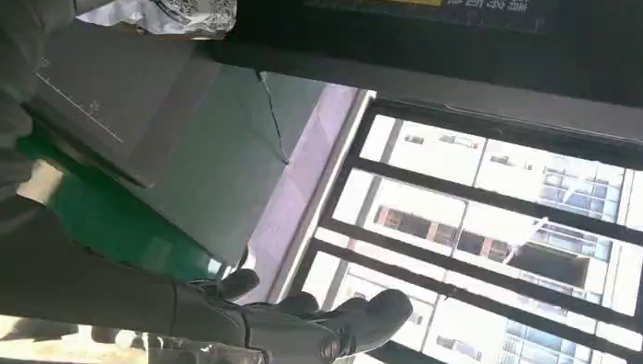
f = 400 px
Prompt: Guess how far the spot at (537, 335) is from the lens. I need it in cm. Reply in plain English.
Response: Estimated at 246 cm.

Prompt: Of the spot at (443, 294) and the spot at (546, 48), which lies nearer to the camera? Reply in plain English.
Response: That would be the spot at (546, 48).

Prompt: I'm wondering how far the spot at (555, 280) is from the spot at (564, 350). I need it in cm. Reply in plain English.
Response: Best guess: 43 cm.

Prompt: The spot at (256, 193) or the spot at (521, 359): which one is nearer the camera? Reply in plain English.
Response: The spot at (256, 193) is closer.

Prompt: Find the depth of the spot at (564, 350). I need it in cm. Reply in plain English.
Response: I'd estimate 239 cm.

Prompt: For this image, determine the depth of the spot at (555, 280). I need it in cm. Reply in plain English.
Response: It's 259 cm away.

